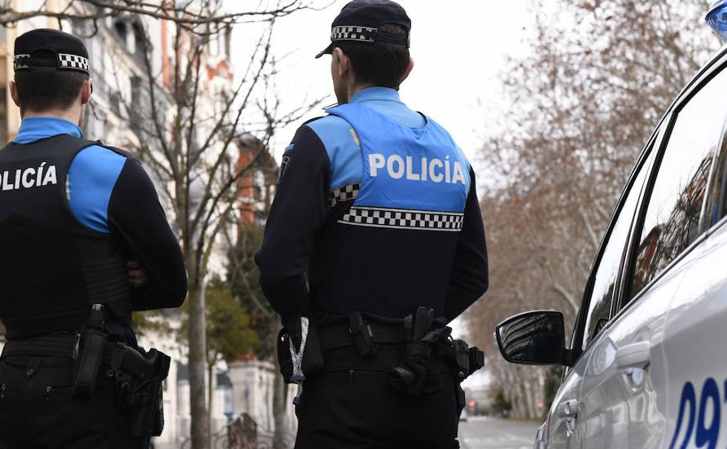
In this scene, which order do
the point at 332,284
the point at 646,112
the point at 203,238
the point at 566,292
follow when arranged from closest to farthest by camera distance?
the point at 332,284 < the point at 203,238 < the point at 646,112 < the point at 566,292

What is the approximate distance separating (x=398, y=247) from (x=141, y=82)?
1259cm

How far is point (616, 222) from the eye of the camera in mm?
4008

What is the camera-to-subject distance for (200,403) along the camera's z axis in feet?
43.7

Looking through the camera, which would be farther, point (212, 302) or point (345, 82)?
point (212, 302)

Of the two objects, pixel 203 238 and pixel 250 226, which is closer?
pixel 203 238

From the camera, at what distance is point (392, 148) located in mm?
3648

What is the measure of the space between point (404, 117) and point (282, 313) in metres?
0.67

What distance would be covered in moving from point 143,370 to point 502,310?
6882cm

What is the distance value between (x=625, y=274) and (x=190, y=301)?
1032 cm

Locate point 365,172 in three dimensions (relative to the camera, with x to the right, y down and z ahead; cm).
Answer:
(0, -14, 359)

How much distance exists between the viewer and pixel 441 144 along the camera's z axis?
3.78 meters

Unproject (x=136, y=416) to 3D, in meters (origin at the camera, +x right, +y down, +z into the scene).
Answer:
(-0.62, 0.53, 3.60)

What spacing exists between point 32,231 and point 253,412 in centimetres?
5669

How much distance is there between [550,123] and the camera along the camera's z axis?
118ft

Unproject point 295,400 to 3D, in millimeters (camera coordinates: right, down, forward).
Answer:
(-179, 461, 3419)

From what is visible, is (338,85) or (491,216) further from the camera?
(491,216)

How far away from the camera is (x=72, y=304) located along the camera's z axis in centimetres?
364

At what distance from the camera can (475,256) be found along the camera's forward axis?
13.1ft

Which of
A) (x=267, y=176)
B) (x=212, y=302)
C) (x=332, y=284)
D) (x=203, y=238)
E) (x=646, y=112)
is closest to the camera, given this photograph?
(x=332, y=284)

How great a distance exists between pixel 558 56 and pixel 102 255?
2668 centimetres

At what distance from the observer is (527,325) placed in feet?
13.2

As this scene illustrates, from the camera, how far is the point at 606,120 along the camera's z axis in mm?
33520
